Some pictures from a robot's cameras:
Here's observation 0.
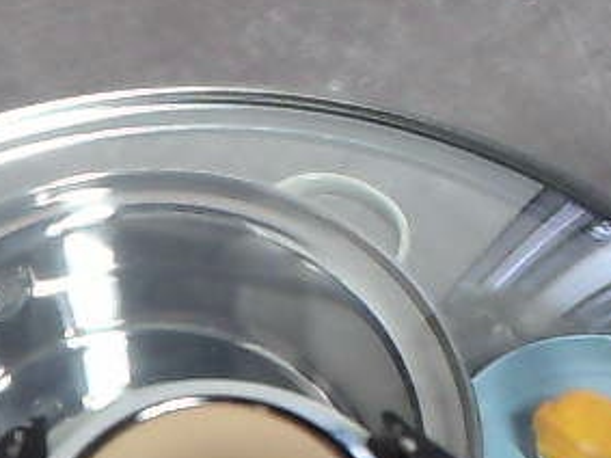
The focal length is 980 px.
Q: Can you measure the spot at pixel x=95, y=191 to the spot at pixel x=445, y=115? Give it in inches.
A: Around 18.8 inches.
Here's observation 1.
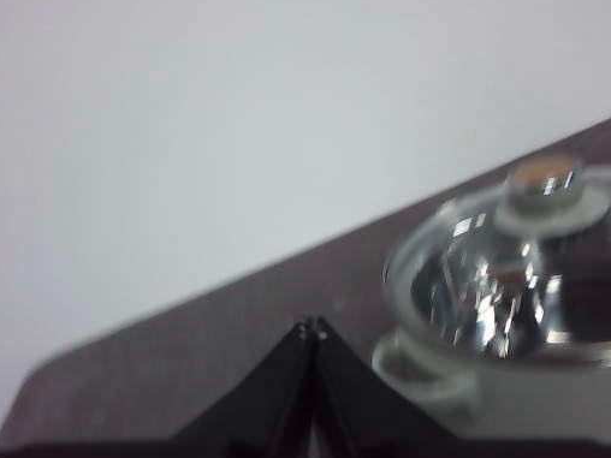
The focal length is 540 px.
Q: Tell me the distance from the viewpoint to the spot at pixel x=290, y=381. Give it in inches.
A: Around 3.9 inches.
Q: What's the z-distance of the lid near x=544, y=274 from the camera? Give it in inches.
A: Around 17.2 inches.
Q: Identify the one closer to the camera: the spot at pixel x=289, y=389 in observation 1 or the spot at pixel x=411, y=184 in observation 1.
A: The spot at pixel x=289, y=389 in observation 1.
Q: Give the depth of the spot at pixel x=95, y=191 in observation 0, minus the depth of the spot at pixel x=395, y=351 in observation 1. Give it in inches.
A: -7.1 inches.
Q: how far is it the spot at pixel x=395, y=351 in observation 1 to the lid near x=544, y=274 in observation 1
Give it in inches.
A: Around 6.1 inches.
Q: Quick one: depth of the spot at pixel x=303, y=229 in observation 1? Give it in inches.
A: Around 33.5 inches.
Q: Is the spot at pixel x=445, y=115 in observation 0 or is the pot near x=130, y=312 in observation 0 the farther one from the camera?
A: The spot at pixel x=445, y=115 in observation 0.
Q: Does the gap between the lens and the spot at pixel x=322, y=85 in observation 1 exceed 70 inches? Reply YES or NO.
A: NO.
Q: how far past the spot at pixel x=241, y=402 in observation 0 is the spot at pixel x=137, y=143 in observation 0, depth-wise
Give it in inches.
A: Around 3.5 inches.
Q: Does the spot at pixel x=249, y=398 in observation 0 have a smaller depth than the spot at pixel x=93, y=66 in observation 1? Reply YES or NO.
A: YES.
